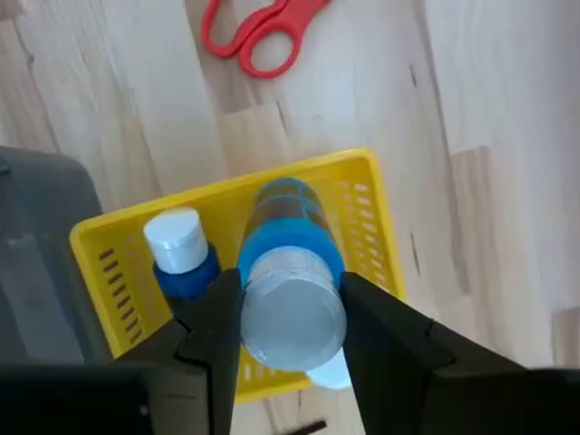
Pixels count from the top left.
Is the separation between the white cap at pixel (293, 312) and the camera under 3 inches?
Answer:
No
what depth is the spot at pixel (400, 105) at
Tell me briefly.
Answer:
9.4 inches from the camera.
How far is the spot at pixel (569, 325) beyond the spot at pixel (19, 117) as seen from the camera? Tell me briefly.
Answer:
1.9 inches behind.
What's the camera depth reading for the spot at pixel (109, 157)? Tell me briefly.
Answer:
Estimated at 9.2 inches.
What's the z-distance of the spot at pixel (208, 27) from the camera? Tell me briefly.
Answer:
Somewhere near 8.7 inches.
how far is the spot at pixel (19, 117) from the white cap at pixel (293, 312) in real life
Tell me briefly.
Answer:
Looks like 8.9 inches.
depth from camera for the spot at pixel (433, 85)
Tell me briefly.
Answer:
9.4 inches.
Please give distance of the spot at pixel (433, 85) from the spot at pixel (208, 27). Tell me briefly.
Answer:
Straight line: 5.3 inches.
